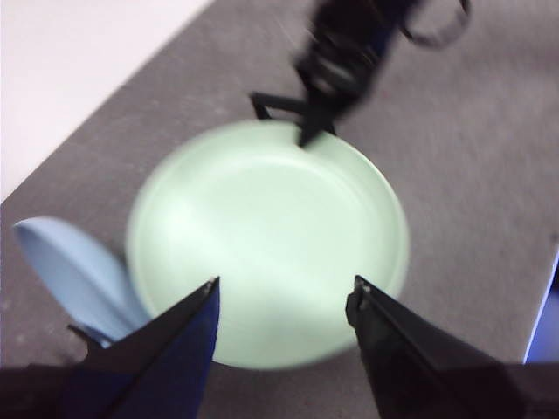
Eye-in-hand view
nearer of the surface at column 216, row 33 and the surface at column 309, row 205 ... The surface at column 309, row 205
3D distance between the surface at column 106, row 400 and the surface at column 270, row 91 ... 62.5 cm
the surface at column 446, row 168 depth ... 46.3 cm
